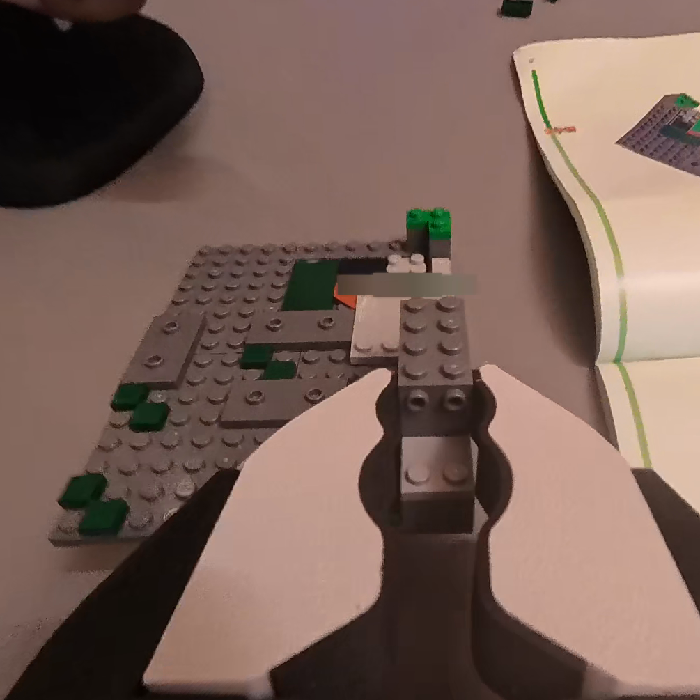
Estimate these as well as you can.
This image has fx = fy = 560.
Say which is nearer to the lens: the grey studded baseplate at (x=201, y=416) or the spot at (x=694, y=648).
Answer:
spot at (x=694, y=648)
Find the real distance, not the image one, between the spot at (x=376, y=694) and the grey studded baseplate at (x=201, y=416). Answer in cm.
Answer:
9.0
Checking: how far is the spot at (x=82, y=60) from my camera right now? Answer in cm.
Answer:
30.1
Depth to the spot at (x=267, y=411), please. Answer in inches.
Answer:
6.3
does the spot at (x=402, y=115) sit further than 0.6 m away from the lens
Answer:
no
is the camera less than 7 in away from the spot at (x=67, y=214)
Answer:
no
